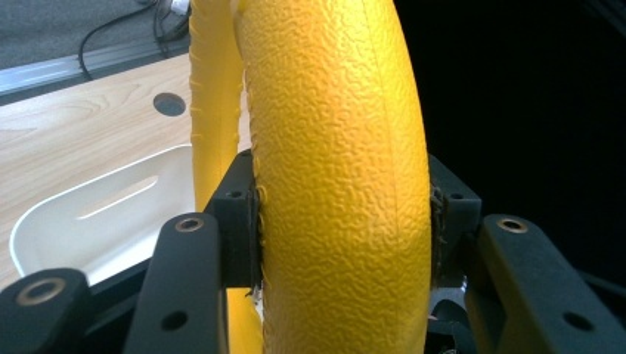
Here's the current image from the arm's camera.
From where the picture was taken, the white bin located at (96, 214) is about 31.2 cm away.
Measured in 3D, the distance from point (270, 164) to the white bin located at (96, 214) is 31.3 cm.
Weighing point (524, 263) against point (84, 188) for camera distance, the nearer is point (524, 263).
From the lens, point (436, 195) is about 8.4 cm away.
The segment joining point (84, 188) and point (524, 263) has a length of 30.8 cm.
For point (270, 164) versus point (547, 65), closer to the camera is point (270, 164).
